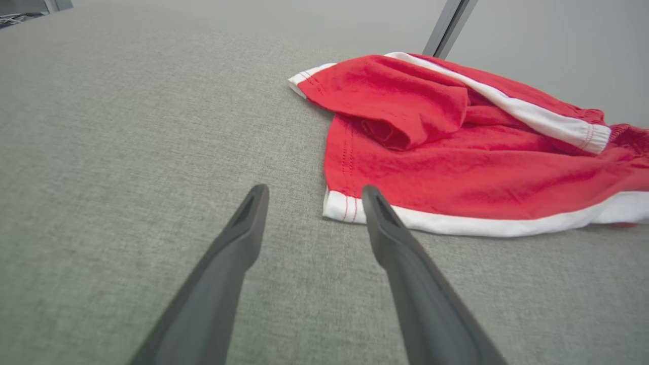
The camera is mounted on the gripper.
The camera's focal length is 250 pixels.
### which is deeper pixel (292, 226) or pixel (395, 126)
pixel (395, 126)

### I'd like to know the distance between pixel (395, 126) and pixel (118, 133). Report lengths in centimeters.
18.1

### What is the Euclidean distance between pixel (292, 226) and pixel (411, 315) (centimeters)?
8.5

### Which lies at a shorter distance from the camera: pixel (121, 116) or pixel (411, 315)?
pixel (411, 315)

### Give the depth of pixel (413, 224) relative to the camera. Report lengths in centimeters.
14.8

